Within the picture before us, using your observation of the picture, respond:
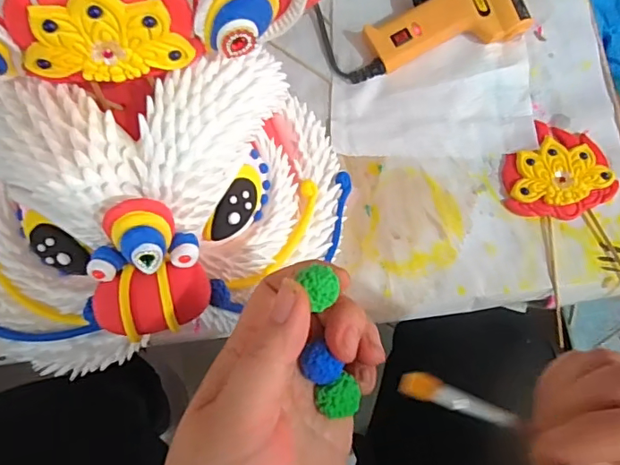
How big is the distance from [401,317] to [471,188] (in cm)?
10.9

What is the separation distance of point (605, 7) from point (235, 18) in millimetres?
505

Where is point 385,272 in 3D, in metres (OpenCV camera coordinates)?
(0.054, 0.027, 0.369)

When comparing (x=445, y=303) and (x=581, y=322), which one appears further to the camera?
(x=581, y=322)

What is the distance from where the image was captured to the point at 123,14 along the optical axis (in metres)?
0.218

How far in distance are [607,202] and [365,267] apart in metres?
0.184

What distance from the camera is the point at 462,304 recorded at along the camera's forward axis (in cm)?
36.4

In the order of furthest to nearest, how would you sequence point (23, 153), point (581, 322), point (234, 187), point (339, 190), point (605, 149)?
point (581, 322) → point (605, 149) → point (339, 190) → point (234, 187) → point (23, 153)

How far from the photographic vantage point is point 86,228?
0.817 feet

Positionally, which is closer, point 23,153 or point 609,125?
point 23,153

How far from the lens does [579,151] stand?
1.205ft

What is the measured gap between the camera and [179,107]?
24.4cm

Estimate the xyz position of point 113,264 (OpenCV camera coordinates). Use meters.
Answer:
(-0.093, 0.014, 0.251)

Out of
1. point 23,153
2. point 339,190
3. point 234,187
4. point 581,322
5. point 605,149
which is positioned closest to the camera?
point 23,153

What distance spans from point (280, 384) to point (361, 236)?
0.654ft

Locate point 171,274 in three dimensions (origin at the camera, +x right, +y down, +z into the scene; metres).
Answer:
(-0.066, 0.019, 0.251)

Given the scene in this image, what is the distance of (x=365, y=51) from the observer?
402mm

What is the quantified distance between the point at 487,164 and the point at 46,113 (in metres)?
0.294

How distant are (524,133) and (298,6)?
0.729 ft

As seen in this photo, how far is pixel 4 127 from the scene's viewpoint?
23.7cm

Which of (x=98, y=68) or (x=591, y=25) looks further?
(x=591, y=25)

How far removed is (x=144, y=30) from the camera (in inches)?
8.92

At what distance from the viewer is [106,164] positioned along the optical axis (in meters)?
0.240
